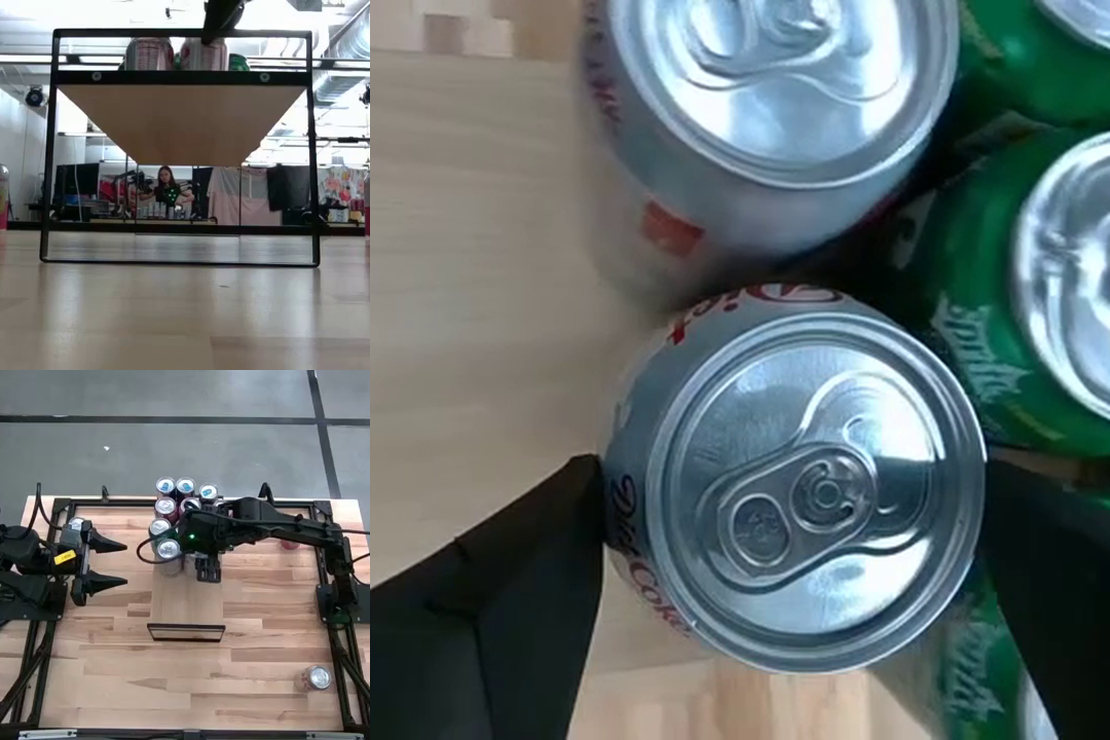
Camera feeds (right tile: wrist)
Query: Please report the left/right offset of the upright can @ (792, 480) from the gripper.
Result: 0.004m left
